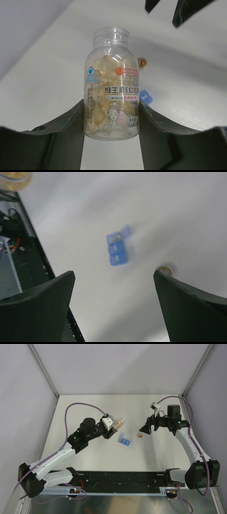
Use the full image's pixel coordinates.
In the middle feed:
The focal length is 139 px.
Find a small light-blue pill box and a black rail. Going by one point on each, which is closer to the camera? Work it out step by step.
Small light-blue pill box: at (117, 248), depth ≈ 35.6 cm
Black rail: at (31, 257), depth ≈ 49.3 cm
Depths: 35.6 < 49.3
Answer: small light-blue pill box
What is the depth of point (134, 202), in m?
0.390
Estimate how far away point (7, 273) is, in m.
0.526
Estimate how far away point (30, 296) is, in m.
0.080
